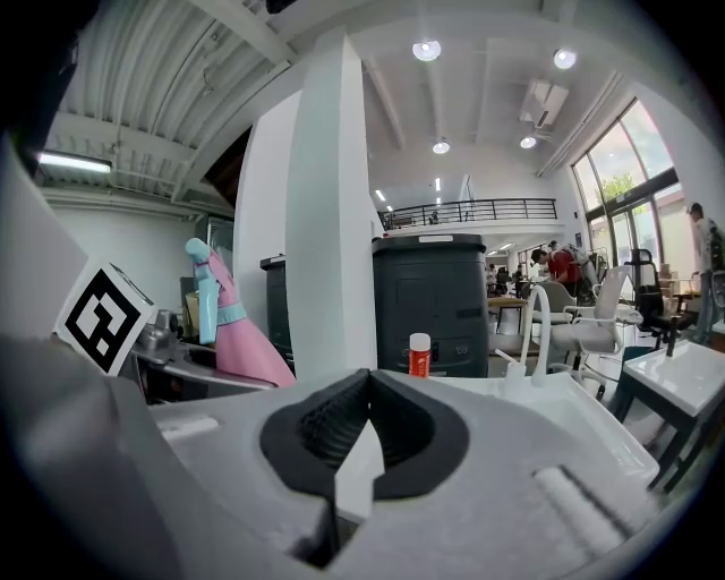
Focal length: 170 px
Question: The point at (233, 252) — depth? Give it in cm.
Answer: 104 cm.

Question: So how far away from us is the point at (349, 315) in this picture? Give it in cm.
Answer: 48 cm.

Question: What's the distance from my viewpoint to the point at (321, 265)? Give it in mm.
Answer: 467 mm.

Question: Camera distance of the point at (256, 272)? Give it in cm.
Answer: 116 cm.

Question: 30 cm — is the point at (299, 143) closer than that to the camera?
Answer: No.

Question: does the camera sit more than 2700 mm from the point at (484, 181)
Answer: Yes.

